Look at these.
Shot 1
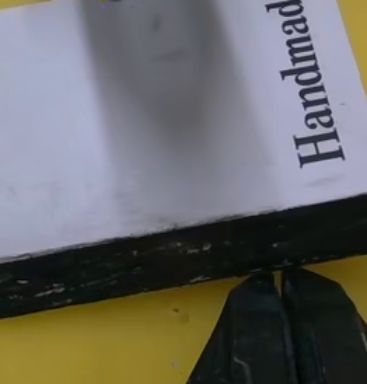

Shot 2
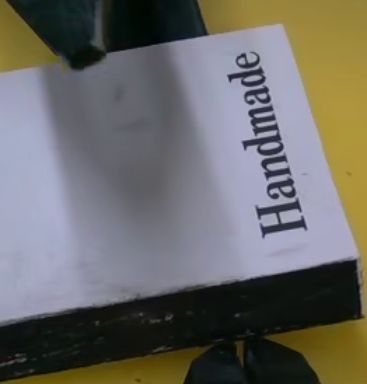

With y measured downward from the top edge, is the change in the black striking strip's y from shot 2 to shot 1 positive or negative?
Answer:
Negative
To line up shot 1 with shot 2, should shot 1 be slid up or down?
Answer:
Down
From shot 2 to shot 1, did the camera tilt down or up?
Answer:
Down
